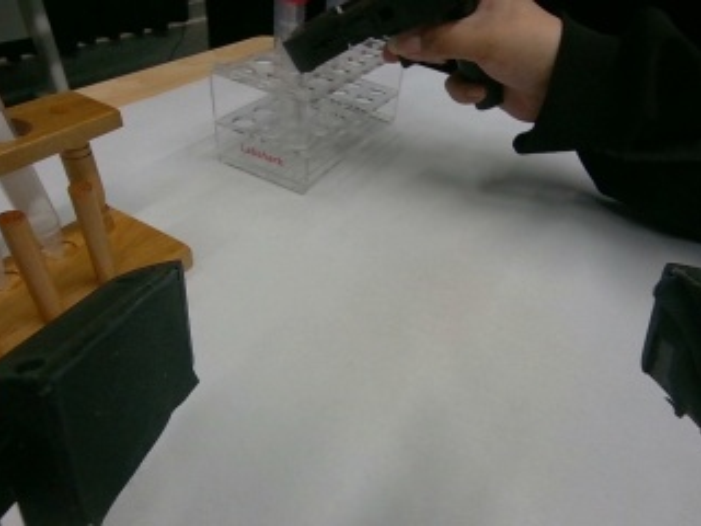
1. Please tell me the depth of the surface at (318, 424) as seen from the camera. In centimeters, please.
approximately 21.2 centimeters
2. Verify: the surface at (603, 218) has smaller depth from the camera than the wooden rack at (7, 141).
nope
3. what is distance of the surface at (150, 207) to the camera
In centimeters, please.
approximately 32.1 centimeters
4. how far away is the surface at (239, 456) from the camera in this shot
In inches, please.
approximately 7.8 inches
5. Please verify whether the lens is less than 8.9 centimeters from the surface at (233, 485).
nope
